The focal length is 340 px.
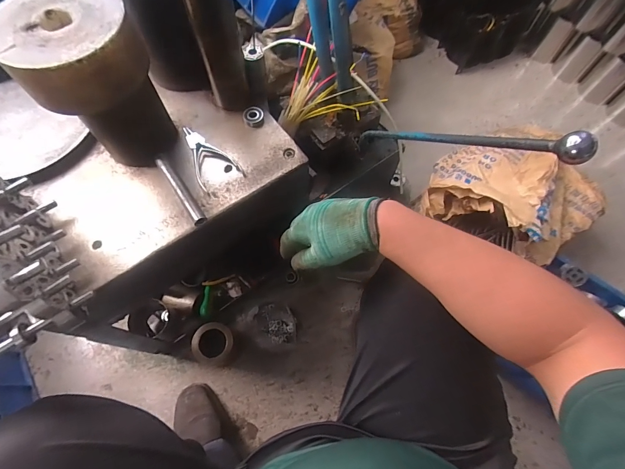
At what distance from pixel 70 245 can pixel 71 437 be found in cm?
26.6

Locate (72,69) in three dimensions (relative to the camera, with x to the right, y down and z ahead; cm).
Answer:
(-25.3, -17.4, 36.1)

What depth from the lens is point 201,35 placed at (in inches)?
19.13

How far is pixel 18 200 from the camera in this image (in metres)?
0.460

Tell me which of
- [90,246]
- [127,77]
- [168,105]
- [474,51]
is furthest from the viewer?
[474,51]

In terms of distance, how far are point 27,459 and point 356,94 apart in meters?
0.756

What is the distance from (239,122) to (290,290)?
470 millimetres

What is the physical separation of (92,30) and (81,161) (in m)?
0.262

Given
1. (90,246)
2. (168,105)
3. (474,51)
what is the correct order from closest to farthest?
(90,246) < (168,105) < (474,51)

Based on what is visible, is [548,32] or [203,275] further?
[548,32]

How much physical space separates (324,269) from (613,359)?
66.2cm

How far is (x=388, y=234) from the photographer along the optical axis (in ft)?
1.300

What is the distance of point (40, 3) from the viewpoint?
0.390m

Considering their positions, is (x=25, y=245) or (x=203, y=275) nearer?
(x=25, y=245)

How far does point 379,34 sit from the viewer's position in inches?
41.41

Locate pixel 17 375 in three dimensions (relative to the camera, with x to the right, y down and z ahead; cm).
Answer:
(-69.7, 33.4, 80.9)

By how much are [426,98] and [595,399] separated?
1117 mm

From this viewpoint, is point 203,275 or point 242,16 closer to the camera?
point 242,16

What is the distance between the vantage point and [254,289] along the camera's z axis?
921 mm

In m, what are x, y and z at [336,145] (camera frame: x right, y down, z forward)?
(0.050, -0.185, 0.712)

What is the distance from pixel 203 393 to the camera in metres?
0.803

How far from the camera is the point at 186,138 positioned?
1.870 feet

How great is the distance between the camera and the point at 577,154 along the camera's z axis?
0.993 feet
